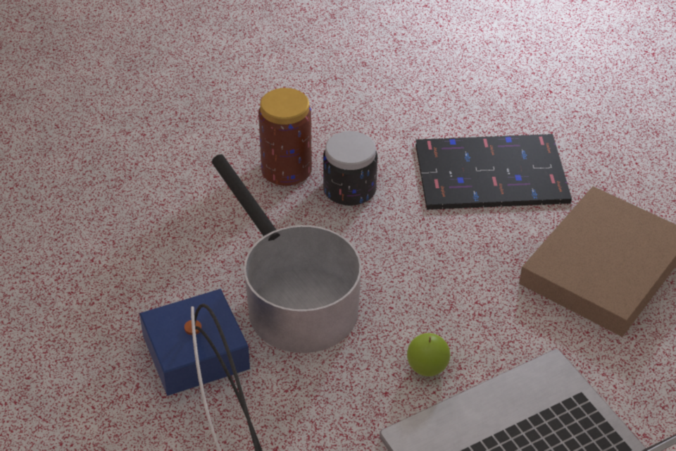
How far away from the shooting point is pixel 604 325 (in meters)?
1.794

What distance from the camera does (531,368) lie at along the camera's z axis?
1.727 meters

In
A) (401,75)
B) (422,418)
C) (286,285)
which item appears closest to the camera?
(422,418)

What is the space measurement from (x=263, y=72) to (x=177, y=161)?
28.1 cm

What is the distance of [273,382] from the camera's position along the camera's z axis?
1722 mm

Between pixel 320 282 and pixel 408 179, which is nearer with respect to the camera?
pixel 320 282

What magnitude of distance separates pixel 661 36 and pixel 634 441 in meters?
0.964

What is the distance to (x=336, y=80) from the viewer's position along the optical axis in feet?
7.259

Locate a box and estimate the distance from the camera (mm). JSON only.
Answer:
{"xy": [603, 261], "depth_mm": 1842}

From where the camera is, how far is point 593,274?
5.977 feet

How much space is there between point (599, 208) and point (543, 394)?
37.2 centimetres

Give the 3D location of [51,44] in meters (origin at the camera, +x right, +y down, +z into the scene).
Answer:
(-0.541, -0.342, 2.286)

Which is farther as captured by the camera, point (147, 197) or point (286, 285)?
point (147, 197)

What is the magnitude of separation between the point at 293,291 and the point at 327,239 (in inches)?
3.81

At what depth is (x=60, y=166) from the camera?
2042mm

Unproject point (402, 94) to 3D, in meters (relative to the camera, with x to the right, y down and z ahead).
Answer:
(0.116, -0.237, 2.186)

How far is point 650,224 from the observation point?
1898 mm

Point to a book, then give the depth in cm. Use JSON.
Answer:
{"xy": [491, 172], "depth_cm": 202.3}

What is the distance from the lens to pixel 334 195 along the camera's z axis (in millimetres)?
1966
